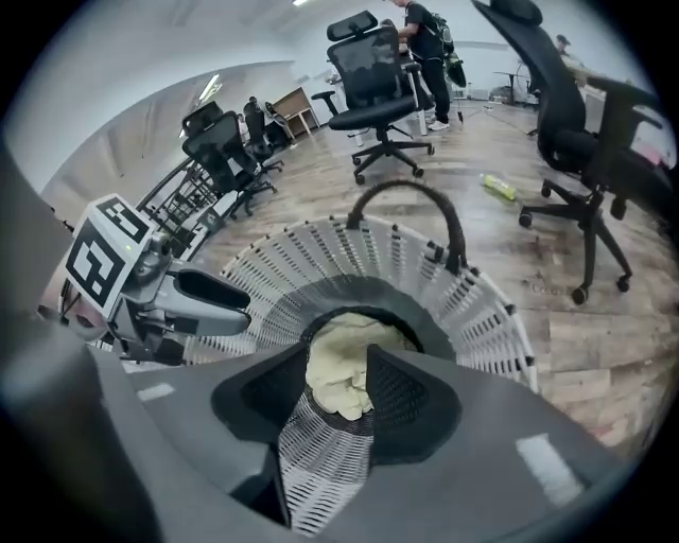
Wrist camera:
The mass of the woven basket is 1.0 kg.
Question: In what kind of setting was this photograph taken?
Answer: The photograph was taken in an indoor, office-like workspace with a wood-look floor.

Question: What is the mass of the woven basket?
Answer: The mass of the woven basket is 1.0 kg.

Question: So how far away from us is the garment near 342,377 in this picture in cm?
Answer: 33.8

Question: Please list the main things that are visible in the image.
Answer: Gripper jaws, woven basket, pale cloth-like item, office chairs, black-and-white marker, people, yellow-green item on the floor.

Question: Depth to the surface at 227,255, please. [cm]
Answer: 126.3

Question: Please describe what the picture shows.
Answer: A wide-angle view shows dark gripper jaws over a pale, crumpled item and a white woven basket with a dark handle, with office chairs and people in the background.

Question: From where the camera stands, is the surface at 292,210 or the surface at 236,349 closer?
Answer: surface at 236,349

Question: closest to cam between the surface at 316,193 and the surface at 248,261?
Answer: surface at 248,261

